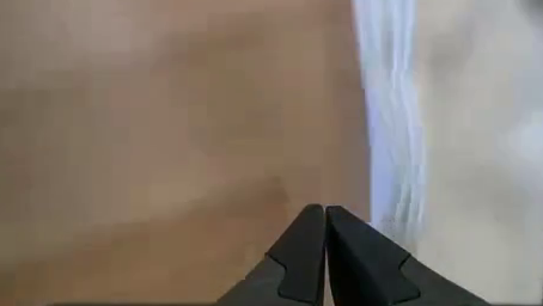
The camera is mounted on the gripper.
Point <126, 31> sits one hundred sixteen millimetres from the camera.
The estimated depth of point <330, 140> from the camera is one hundred twenty-two millimetres.
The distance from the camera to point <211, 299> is one hundred forty millimetres.
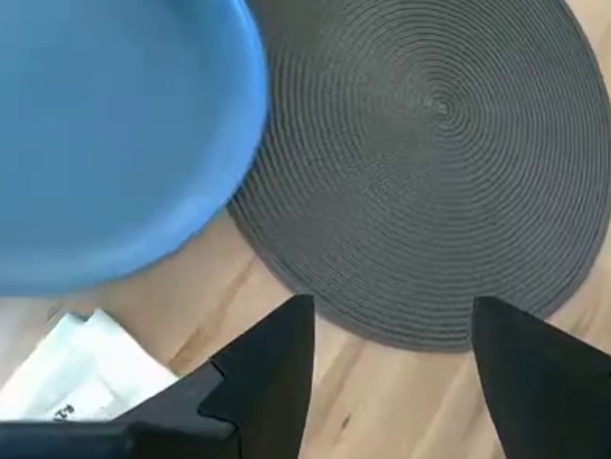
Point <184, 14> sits three hundred sixteen millimetres from the camera.
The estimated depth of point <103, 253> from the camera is two hundred ninety-three millimetres.
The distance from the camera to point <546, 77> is four hundred forty-four millimetres.
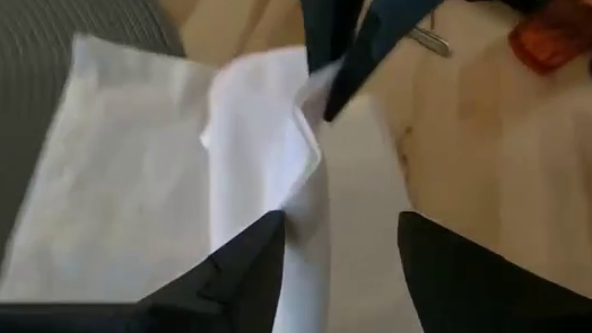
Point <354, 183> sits two hundred forty-eight millimetres from the camera.
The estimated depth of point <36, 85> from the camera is two hundred eight millimetres.
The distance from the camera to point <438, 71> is three hundred twenty-six millimetres.
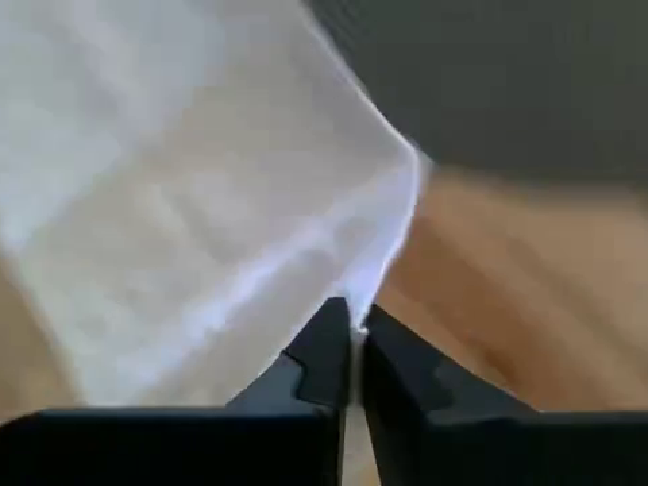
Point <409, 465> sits sixty-five millimetres from the camera.
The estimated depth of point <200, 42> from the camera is two hundred forty-six millimetres.
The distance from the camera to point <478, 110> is two hundred two millimetres.
